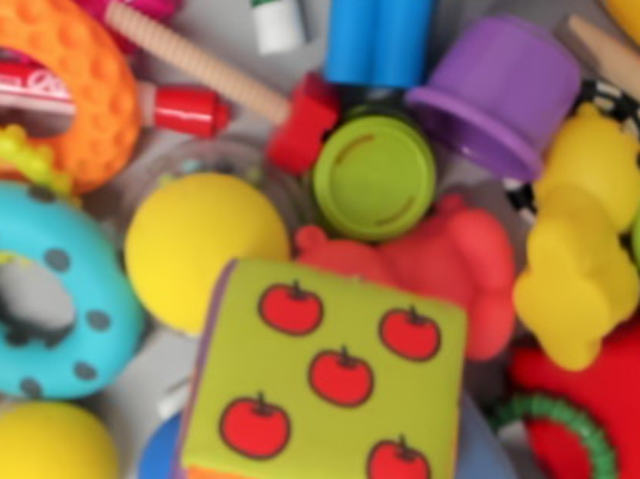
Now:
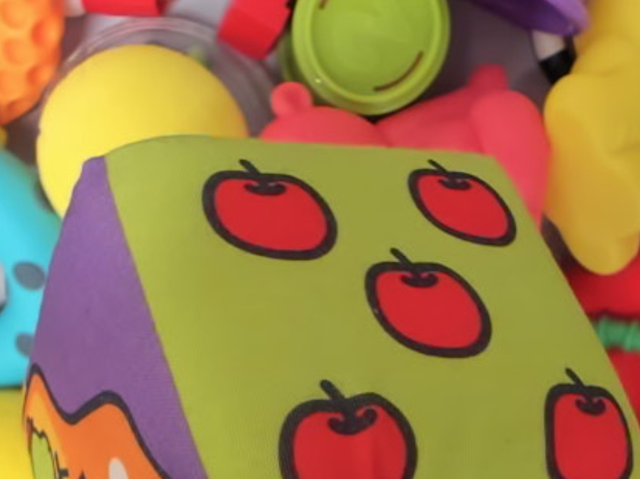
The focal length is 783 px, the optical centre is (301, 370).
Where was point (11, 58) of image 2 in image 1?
[95, 151]
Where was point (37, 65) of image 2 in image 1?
[114, 158]
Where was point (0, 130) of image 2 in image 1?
[77, 199]
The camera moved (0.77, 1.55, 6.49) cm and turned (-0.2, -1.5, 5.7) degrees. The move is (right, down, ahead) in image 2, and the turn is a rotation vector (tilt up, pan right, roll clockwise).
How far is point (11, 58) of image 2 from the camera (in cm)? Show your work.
In image 1: (95, 151)
Lens distortion: small
Corrected for the turn = (95, 151) rotated by (0.2, 1.5, -5.7) degrees = (96, 170)
Parallax in y = 170 − 58 = 112 px
Pixels from centre = 170 − 370 = -200 px
Depth = (focal length × move down − pixels from centre × move ahead) / parallax = (783 × 1.55 − (-200) × 6.49) / 112 = (1213.65 − (-1298)) / 112 = 2511.65 / 112 = 22.4 cm
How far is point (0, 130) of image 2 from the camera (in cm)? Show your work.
In image 1: (77, 199)
Lens distortion: small
Corrected for the turn = (77, 199) rotated by (0.2, 1.5, -5.7) degrees = (83, 219)
Parallax in y = 219 − 130 = 89 px
Pixels from centre = 219 − 370 = -151 px
Depth = (focal length × move down − pixels from centre × move ahead) / parallax = (783 × 1.55 − (-151) × 6.49) / 89 = (1213.65 − (-979.99)) / 89 = 2193.64 / 89 = 24.6 cm
